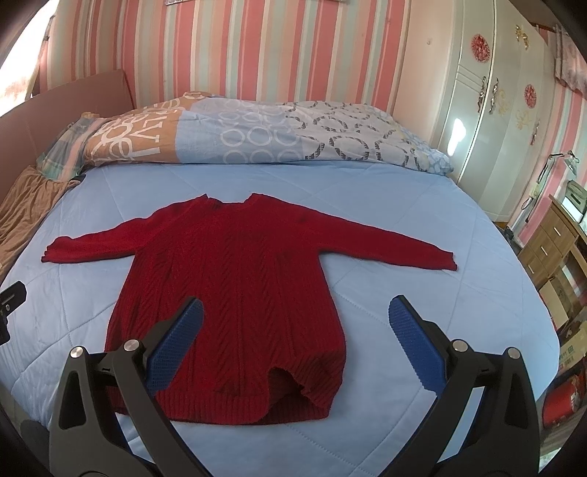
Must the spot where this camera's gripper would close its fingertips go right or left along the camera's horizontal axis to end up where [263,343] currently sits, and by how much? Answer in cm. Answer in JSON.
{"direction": "left", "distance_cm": 5.0}

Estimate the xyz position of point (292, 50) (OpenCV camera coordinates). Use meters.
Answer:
(-0.008, -1.331, 1.235)

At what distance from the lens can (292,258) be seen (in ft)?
1.57

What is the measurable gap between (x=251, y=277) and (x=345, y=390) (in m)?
0.27

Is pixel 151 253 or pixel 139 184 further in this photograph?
pixel 139 184

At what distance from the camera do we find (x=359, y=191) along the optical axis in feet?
2.38

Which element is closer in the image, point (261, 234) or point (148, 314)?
point (148, 314)

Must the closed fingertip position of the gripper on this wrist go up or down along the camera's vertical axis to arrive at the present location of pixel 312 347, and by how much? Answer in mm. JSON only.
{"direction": "down", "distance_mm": 143}

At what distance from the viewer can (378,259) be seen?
500 millimetres

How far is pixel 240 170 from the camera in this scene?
775mm

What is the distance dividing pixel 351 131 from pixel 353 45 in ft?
3.33

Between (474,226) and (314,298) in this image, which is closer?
(314,298)

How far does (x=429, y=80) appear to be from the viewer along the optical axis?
1017 mm

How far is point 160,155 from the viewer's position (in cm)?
74.8

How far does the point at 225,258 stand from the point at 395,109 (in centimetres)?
178.4

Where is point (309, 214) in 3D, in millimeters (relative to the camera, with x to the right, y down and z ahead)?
(42, -55, 602)

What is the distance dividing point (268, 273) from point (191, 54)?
1.75m

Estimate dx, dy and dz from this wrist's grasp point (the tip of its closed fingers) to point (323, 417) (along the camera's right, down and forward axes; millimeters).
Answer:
(40, 219, 112)

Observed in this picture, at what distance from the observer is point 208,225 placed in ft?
1.70

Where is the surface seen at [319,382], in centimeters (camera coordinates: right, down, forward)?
(3.7, 21.2, 27.7)

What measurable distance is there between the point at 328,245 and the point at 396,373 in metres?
0.32

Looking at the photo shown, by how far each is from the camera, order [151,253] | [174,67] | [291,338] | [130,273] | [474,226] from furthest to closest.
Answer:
1. [174,67]
2. [474,226]
3. [151,253]
4. [130,273]
5. [291,338]

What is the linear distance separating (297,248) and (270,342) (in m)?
0.22

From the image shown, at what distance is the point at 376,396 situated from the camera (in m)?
0.27

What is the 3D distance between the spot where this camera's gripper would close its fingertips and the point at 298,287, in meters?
0.30

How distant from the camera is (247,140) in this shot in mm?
774

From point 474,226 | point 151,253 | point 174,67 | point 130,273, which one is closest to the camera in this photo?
point 130,273
